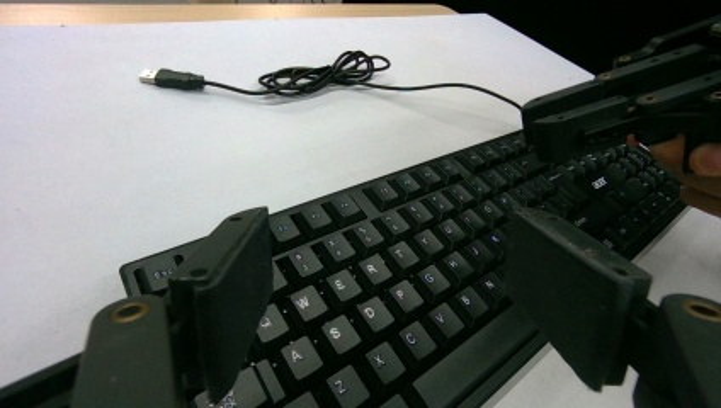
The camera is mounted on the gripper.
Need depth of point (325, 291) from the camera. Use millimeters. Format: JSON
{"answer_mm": 169}
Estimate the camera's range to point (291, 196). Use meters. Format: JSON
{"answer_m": 0.232}
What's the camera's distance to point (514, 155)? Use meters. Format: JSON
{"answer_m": 0.288}
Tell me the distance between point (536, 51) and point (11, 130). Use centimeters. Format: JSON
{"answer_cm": 59.6}
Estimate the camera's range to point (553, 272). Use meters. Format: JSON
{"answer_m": 0.078}
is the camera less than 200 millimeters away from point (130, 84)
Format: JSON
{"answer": false}
